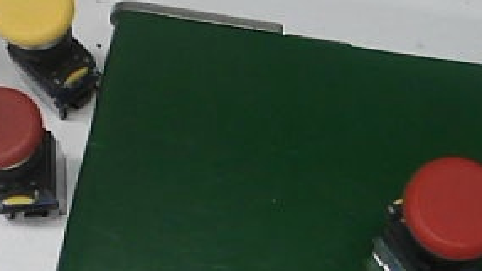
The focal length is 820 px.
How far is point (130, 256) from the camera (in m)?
0.347
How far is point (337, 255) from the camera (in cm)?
35.7
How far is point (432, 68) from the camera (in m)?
0.393
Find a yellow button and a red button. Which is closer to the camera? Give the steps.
Yellow button: pixel (32, 4), depth ≈ 37.3 cm
Red button: pixel (455, 197), depth ≈ 30.3 cm
Compare the depths: 30.3 < 37.3
Closer: red button
